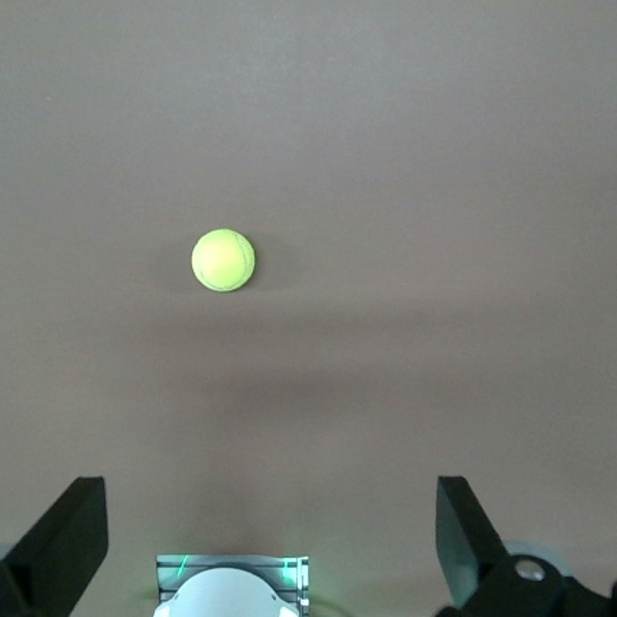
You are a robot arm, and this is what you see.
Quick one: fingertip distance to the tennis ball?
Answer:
Around 43.4 cm.
